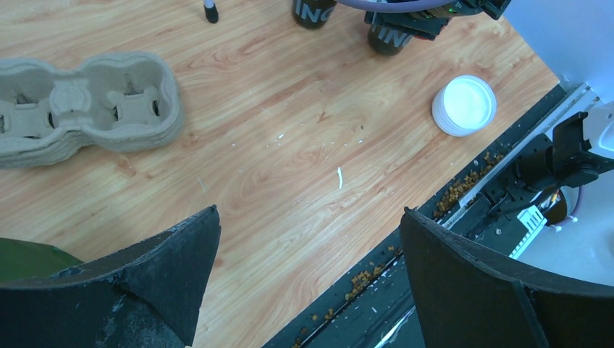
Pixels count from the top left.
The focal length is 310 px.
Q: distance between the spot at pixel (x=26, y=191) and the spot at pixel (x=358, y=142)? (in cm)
43.5
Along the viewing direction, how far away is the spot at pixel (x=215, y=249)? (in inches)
5.7
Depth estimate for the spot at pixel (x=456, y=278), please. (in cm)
9.2
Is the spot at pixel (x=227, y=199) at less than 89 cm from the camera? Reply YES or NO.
YES
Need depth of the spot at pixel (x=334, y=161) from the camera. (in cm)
47.4
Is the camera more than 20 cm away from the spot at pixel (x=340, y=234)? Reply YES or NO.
YES
